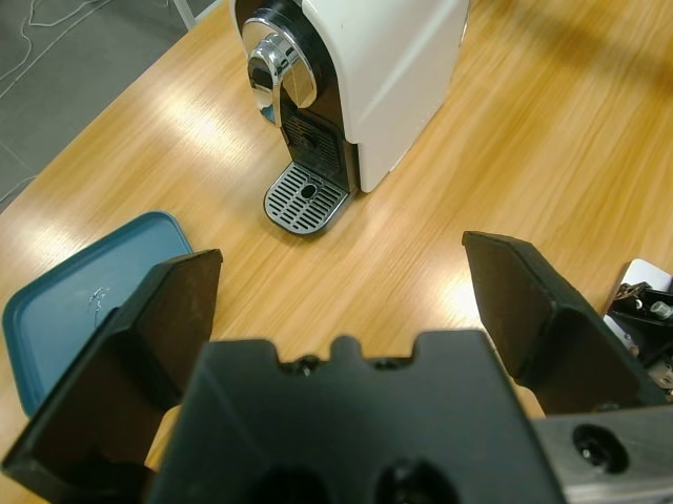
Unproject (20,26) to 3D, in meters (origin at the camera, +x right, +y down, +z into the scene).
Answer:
(-2.106, -1.603, 1.863)

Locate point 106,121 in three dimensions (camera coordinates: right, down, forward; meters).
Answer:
(-0.350, -0.224, 0.457)

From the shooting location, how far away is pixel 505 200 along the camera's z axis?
0.359 m

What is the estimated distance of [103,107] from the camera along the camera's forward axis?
153.7 centimetres

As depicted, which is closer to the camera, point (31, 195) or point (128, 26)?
point (31, 195)

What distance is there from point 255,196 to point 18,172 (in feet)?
6.104

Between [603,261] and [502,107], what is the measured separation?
0.224 meters

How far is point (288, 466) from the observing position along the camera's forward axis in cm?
4.1

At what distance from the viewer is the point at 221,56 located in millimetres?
475

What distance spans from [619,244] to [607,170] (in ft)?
0.303

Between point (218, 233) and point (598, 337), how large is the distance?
0.381 metres

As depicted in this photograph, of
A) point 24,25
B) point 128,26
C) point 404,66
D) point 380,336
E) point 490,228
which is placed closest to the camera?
point 404,66

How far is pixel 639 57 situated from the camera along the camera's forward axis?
402mm

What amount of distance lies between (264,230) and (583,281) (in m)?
0.354

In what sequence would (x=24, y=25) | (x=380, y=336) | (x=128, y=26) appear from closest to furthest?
(x=380, y=336) < (x=128, y=26) < (x=24, y=25)

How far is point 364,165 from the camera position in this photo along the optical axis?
1.034 feet

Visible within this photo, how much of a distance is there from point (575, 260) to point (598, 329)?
0.327 meters

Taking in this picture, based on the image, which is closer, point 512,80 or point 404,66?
point 404,66

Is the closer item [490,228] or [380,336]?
[380,336]

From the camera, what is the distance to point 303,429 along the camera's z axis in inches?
1.76

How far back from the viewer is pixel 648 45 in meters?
0.407

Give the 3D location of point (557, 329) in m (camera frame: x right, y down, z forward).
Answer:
(0.052, 0.014, 0.075)

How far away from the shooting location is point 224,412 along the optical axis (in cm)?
4.7
